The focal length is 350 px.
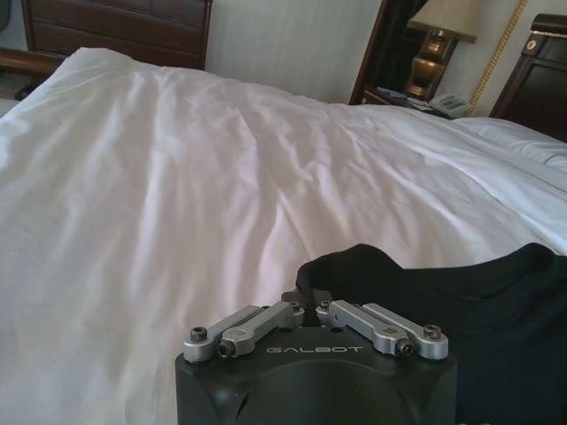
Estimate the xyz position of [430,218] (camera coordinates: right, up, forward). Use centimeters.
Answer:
(28.5, -0.2, 68.4)

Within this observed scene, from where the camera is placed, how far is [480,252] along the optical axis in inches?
24.23

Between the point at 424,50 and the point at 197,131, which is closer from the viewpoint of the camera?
the point at 197,131

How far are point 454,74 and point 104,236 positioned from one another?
8.431ft

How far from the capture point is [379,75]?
3354 mm

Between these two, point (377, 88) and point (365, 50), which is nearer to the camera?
point (377, 88)

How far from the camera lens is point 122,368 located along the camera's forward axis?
288mm

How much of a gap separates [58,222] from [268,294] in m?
0.256

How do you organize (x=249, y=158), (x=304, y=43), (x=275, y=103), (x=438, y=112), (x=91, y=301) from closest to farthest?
(x=91, y=301) → (x=249, y=158) → (x=275, y=103) → (x=438, y=112) → (x=304, y=43)

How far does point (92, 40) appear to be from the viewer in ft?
7.598

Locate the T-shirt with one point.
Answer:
(461, 310)

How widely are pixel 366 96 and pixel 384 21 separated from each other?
51.23 inches

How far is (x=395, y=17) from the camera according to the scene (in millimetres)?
3103

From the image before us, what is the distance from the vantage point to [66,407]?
0.251m

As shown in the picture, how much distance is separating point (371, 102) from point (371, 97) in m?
0.028

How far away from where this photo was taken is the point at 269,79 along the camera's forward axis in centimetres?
326.8

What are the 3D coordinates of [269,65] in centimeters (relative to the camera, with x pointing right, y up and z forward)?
(-14.0, 140.1, 320.4)

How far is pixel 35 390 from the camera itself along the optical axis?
254mm
